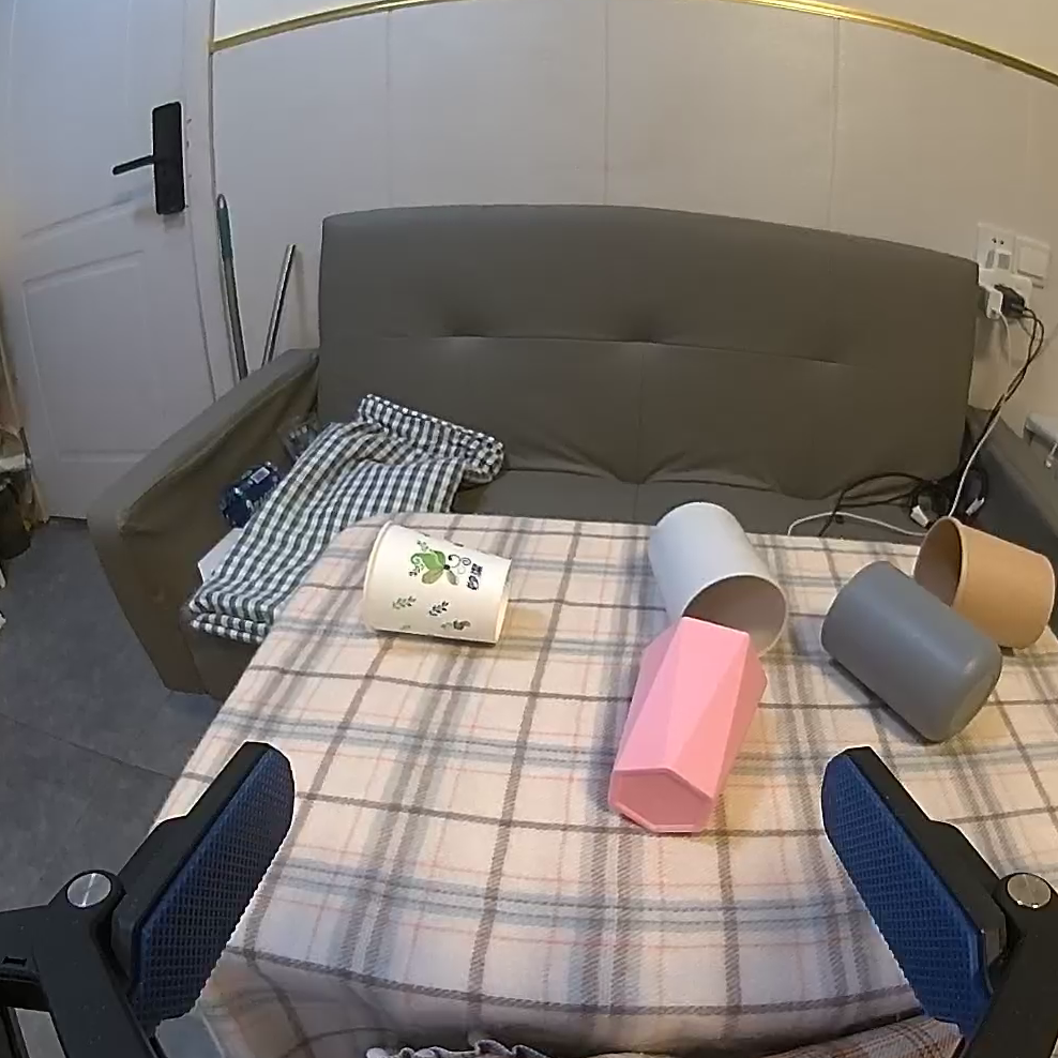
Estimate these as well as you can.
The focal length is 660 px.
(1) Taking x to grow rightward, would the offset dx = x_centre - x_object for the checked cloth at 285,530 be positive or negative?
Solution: positive
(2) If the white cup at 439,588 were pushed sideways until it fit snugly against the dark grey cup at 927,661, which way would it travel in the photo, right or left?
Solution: right
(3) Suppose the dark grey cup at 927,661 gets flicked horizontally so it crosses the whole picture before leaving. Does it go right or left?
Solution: left
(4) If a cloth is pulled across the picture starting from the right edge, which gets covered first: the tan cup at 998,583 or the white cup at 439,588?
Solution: the tan cup
